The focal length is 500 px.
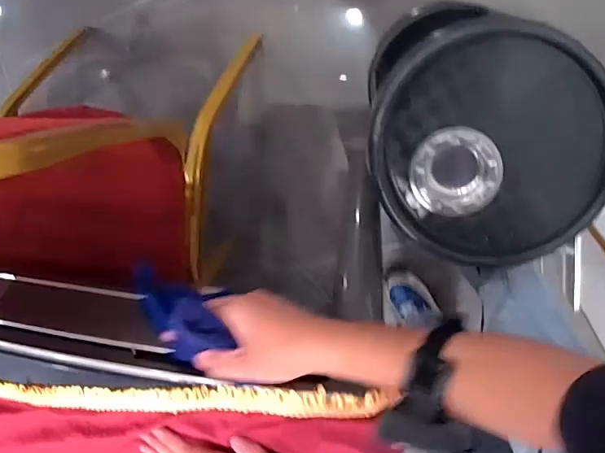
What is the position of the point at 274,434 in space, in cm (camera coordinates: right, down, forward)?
(-3.4, 20.0, 46.2)

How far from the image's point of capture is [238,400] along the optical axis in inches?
17.56

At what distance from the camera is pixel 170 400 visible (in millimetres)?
449

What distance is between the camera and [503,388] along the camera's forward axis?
317 millimetres

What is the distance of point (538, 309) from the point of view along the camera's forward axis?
711 mm

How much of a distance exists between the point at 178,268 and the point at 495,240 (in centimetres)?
49.2

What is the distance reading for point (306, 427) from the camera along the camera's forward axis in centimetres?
44.8

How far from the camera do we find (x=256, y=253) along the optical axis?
3.798ft

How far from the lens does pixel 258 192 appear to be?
1184 mm

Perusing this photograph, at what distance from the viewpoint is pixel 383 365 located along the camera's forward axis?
1.466 ft

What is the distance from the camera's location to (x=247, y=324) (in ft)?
1.416

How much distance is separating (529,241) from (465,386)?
45.4 cm

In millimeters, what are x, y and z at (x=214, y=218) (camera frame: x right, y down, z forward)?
(-187, -20, 1054)

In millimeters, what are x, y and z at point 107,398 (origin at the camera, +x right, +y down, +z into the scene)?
(-203, 160, 455)
